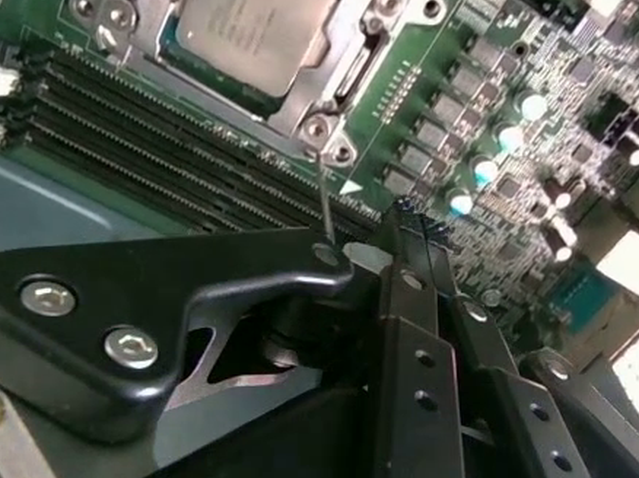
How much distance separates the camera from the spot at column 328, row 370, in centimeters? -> approximately 11.1 centimeters
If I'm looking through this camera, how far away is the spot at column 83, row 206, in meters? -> approximately 0.219 meters
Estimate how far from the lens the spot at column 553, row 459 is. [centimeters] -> approximately 7.8 centimeters
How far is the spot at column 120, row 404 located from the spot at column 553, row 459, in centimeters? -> approximately 5.9 centimeters
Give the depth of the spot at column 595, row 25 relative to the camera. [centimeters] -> approximately 16.6 centimeters
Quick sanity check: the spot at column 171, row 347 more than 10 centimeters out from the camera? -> no
